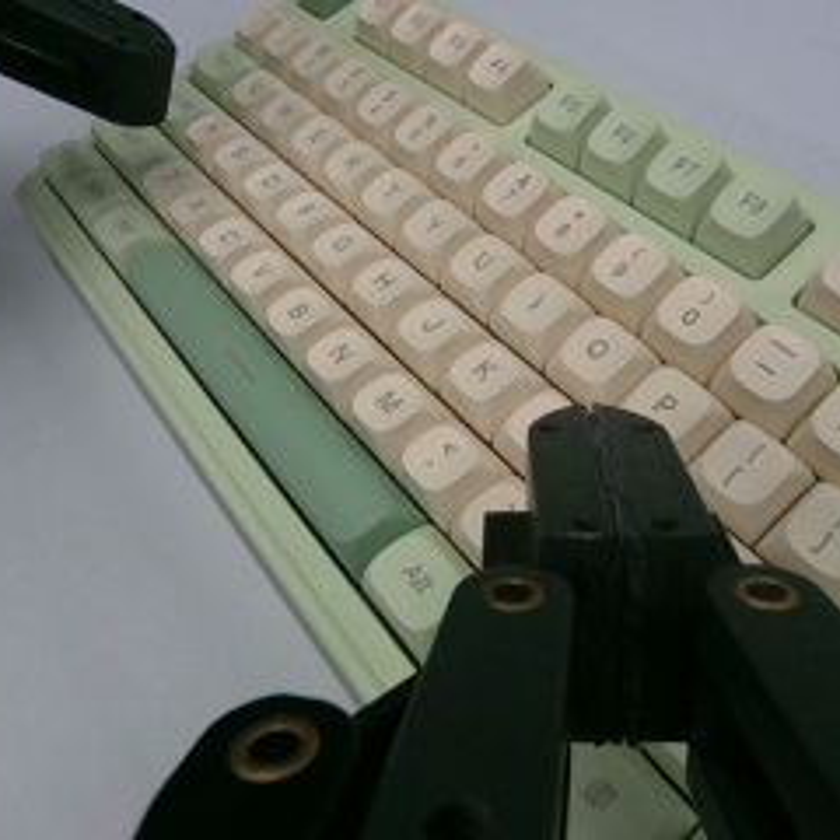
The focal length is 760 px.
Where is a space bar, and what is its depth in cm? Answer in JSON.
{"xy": [358, 509], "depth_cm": 14.8}
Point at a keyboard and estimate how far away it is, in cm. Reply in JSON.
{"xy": [414, 246], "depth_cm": 18.3}
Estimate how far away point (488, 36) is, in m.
0.21
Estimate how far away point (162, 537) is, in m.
0.18
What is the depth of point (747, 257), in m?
0.16
